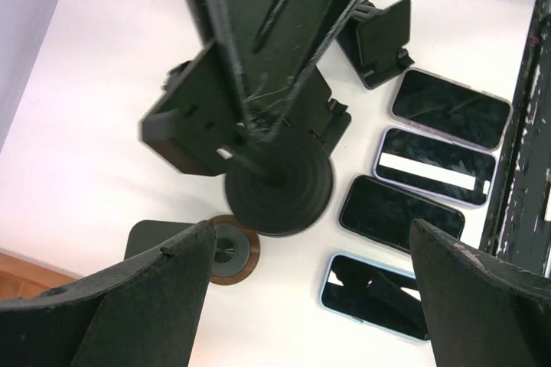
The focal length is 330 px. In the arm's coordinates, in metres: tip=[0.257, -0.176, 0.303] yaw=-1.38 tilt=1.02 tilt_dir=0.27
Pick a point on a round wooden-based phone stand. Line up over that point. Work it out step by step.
Round wooden-based phone stand: pixel (237, 240)
Spot straight below the gripper: (341, 228)
Gap right in the image ~ -0.136 m
Gap up in the image ~ -0.015 m
Image right, in the arm's axes = (cos(yaw), sin(yaw)) = (cos(-1.38), sin(-1.38)) = (0.190, -0.982)
Image up, in the arm's axes = (-sin(yaw), cos(yaw)) = (0.982, 0.190)
Move = gap right * image right + gap up * image up = -0.136 * (0.190, -0.982) + (-0.015) * (0.982, 0.190) = (-0.041, 0.131) m
Target = tip + move = (0.257, -0.176) + (-0.041, 0.131) = (0.216, -0.045) m
Distance to move = sqrt((-0.041)**2 + 0.131**2) = 0.137 m
Already lined up (within 0.02 m)? 0.137 >= 0.02, so no
